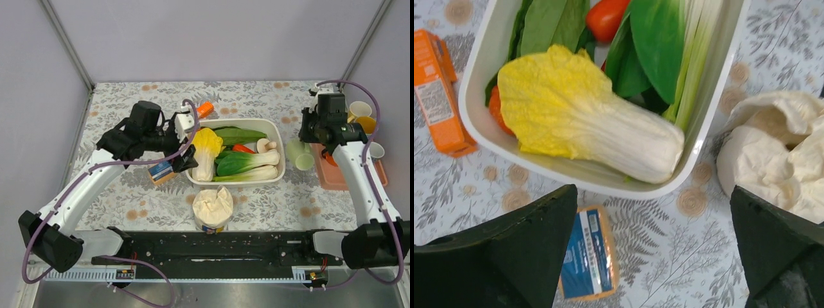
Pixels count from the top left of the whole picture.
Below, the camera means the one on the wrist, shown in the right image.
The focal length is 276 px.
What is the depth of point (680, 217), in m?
0.368
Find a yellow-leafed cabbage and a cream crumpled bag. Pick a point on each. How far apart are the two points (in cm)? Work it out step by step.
Yellow-leafed cabbage: at (575, 115), depth ≈ 28.6 cm
Cream crumpled bag: at (789, 161), depth ≈ 25.7 cm
Gap in the image plane ≈ 21.4 cm
Depth gap = 28.6 - 25.7 = 2.9 cm
Straight-line distance = √(gap in the image plane² + depth gap²) = √(21.4² + 2.9²) = 21.6 cm
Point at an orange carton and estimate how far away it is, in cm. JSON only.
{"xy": [436, 89], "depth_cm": 35.3}
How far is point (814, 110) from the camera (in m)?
0.242
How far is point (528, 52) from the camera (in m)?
0.313
